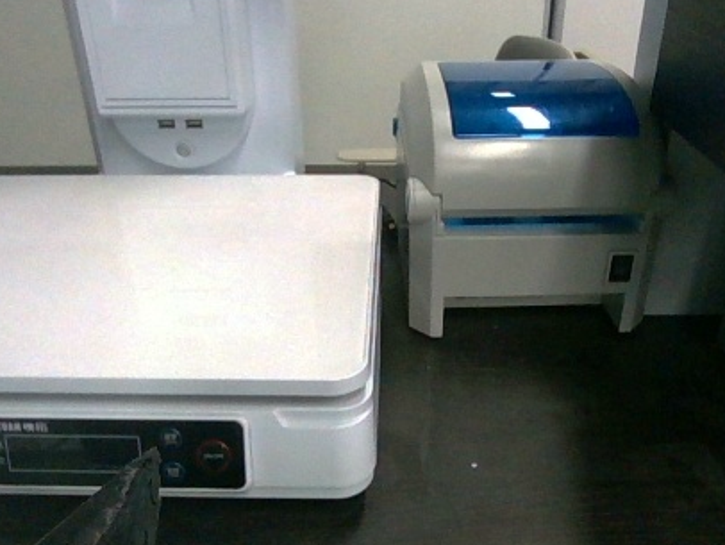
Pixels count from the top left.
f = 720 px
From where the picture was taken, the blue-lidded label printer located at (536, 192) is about 48.1 cm away.
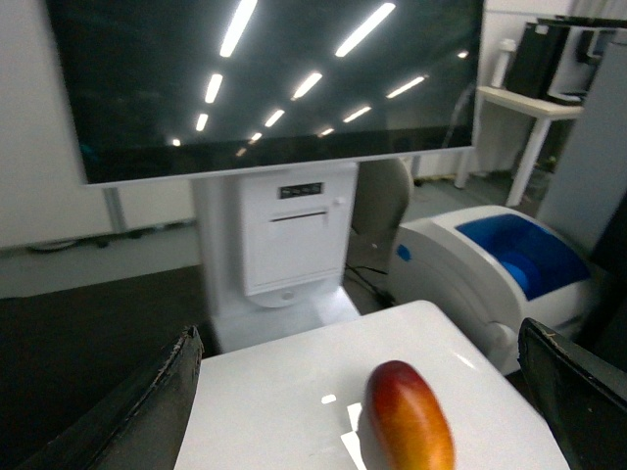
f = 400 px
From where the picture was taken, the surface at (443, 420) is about 31.9 cm away.
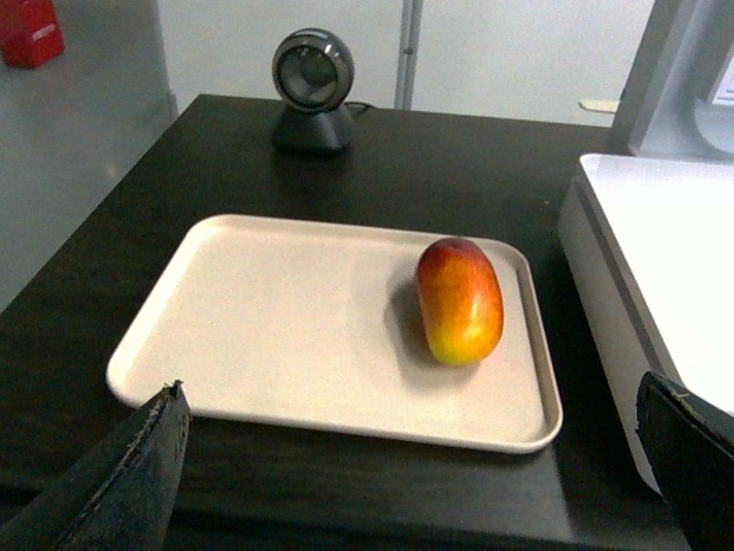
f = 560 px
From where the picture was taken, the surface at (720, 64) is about 47.6 cm away.
